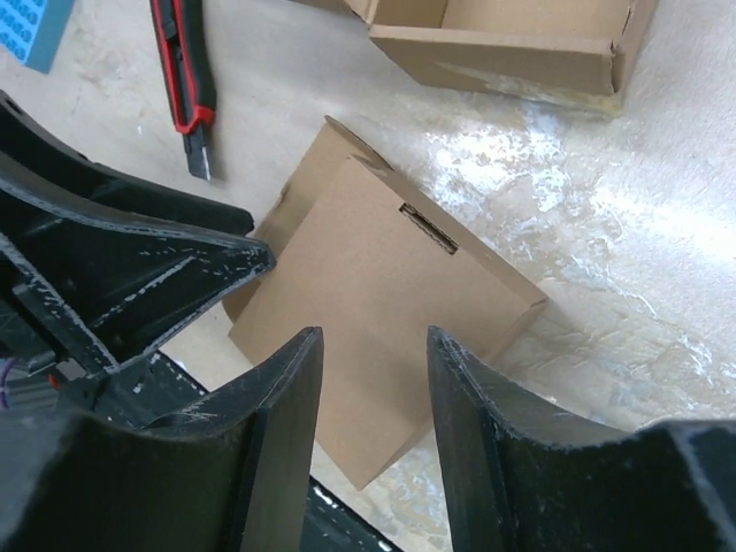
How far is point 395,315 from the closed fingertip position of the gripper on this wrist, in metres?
0.04

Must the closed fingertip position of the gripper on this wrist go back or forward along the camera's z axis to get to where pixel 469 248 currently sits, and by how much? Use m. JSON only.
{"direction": "forward", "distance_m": 0.034}

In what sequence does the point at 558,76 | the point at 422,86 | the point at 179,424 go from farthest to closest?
the point at 422,86 → the point at 558,76 → the point at 179,424

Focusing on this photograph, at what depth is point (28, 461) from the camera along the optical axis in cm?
3.2

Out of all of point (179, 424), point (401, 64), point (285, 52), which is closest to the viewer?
point (179, 424)

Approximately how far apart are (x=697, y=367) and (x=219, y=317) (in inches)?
10.90

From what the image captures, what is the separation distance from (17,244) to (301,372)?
11.5 cm

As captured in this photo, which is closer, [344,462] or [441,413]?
[441,413]

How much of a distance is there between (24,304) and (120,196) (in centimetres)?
7.1

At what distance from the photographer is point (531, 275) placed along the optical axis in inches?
8.75

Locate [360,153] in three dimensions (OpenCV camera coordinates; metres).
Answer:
(-0.009, -0.069, 0.241)

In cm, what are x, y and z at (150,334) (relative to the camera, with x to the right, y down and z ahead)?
(-9.6, 2.2, 19.0)

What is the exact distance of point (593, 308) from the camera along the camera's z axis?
210 mm

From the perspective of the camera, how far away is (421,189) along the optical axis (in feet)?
0.81

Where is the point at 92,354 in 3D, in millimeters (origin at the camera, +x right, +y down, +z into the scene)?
(-110, 28, 173)

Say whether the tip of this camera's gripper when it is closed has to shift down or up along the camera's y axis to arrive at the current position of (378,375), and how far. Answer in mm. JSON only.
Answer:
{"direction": "down", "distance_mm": 21}

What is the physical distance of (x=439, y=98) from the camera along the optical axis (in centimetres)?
24.1

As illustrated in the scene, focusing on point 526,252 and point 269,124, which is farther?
point 269,124

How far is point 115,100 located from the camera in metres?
0.36

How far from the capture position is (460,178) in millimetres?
237

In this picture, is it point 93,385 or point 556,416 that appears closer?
point 556,416

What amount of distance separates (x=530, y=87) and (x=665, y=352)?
0.429ft

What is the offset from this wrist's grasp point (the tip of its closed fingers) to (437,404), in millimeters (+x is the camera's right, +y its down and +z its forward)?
(18, 14, -29)

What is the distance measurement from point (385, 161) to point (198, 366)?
19.7 centimetres

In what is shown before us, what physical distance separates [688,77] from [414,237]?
0.14 meters

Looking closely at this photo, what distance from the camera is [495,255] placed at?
21.1 cm

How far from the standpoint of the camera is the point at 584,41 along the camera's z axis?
0.500 ft
